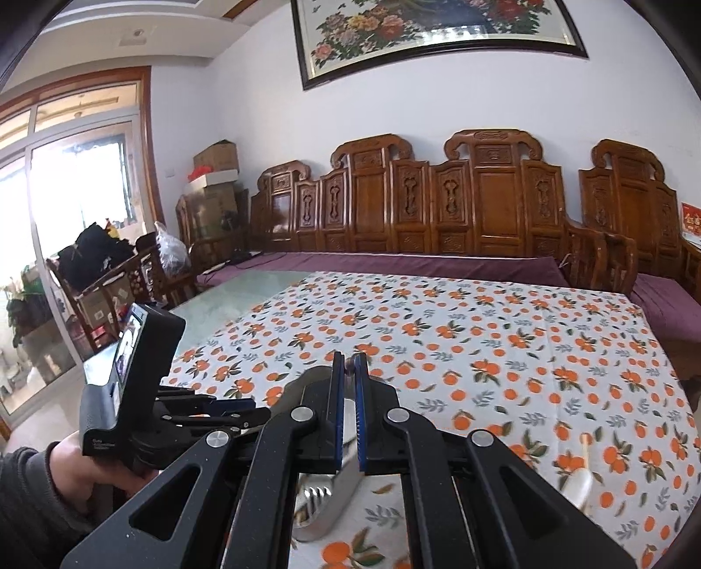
1. Tell me the distance from the viewpoint to the spot at [188, 146]. Measure in inches.
73.7
2. I'd like the distance from the camera to the spot at [321, 407]. Measure in inches.
3.4
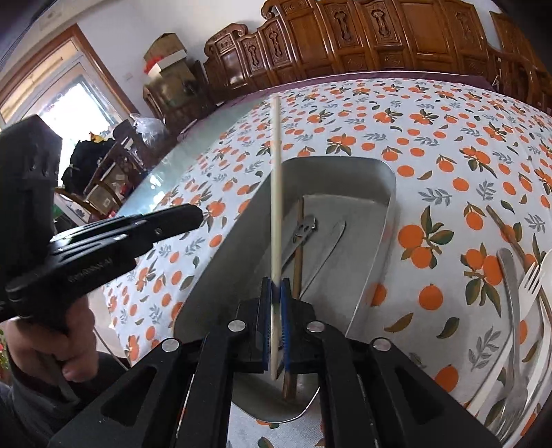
3. Tell me the distance from the viewpoint to the spot at [254, 71]. Measure in inches.
49.5
4. I'd like the distance from the camera to the spot at [352, 143]. Measure in inches.
11.0
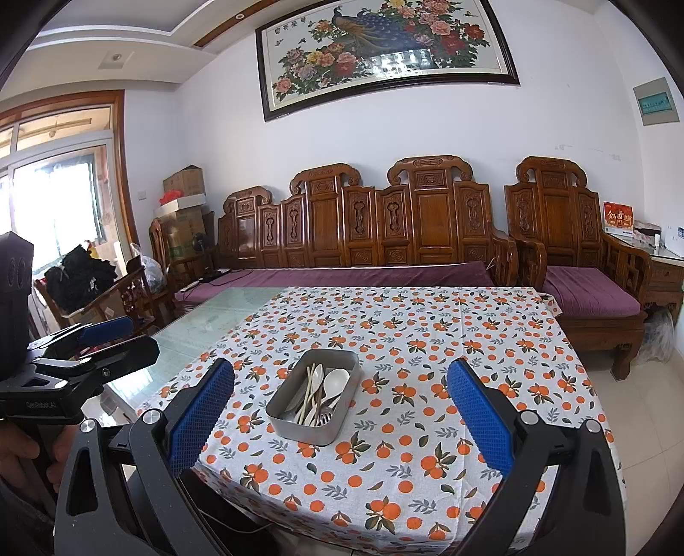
5. Tell me the distance from the viewpoint to the spot at [375, 235]. Measure in inches.
63.5
6. I'd like the distance from the camera to the spot at [475, 107]. Measure in inches.
46.1
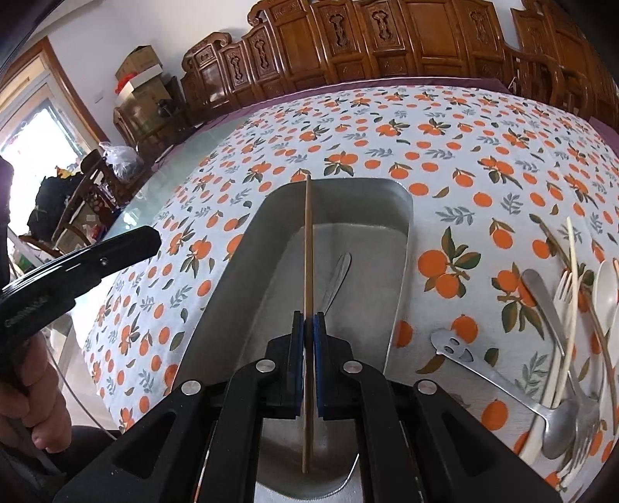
7. Tell me the distance from the viewpoint to the spot at [368, 372]. Measure in inches.
3.0
8. I'd like the distance from the camera to the spot at [335, 332]. Measure in inches.
6.6
